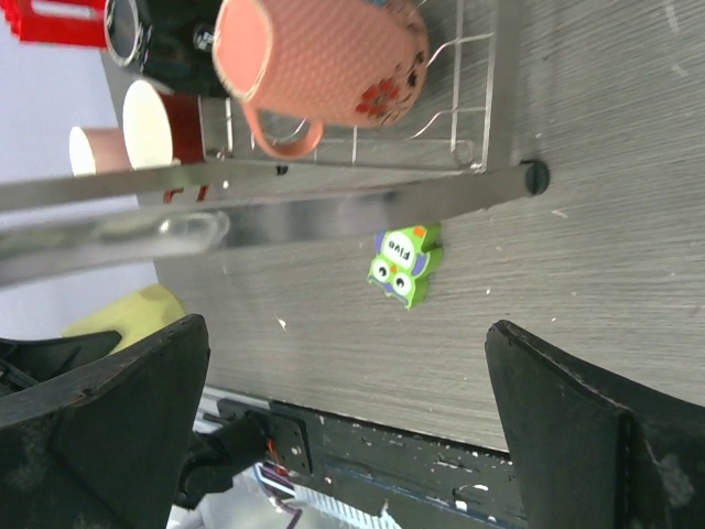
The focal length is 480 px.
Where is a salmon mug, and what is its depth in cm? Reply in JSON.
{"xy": [321, 60], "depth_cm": 24.0}
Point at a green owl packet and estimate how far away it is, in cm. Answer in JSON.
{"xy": [408, 258], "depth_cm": 36.9}
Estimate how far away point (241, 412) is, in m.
0.64
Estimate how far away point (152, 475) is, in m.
0.11
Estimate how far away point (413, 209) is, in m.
0.21
